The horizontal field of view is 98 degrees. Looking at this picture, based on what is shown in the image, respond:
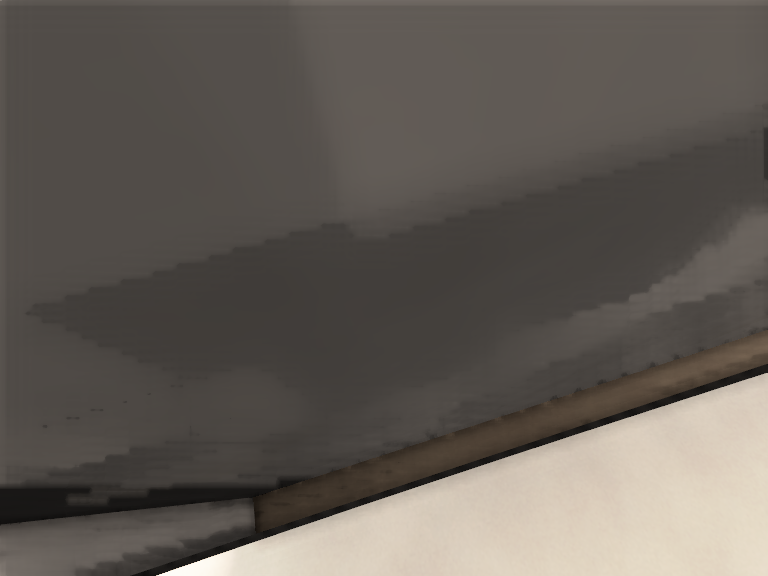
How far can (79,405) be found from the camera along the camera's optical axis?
173mm

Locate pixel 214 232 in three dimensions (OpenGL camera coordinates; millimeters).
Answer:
(-52, 17, -103)

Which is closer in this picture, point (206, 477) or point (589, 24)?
point (589, 24)

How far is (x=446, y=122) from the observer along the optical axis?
93mm

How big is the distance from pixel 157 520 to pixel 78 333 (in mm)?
608

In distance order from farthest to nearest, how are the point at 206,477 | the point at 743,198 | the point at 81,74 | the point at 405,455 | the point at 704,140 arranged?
the point at 405,455
the point at 206,477
the point at 743,198
the point at 704,140
the point at 81,74

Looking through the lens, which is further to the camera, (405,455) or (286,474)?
(405,455)

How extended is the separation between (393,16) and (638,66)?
7.6cm

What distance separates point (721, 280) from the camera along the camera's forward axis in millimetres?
329

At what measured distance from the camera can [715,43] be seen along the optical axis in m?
0.096

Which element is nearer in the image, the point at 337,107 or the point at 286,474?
the point at 337,107

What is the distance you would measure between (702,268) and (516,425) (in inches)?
28.90

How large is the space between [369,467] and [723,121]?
93.8cm

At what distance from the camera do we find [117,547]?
462 millimetres

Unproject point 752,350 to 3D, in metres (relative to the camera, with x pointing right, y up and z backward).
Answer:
(1.034, -0.175, -0.935)

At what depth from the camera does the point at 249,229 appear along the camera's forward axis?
0.346ft

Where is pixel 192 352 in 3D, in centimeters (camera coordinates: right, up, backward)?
(-9.2, -3.1, -16.0)

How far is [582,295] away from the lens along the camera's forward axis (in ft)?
0.819

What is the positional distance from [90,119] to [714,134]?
0.202 m

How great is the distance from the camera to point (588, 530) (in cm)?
77.2

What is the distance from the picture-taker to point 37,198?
3.12 inches

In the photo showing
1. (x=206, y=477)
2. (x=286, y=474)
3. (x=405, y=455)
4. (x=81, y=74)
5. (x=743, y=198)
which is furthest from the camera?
(x=405, y=455)

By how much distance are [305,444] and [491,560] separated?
2.060 ft
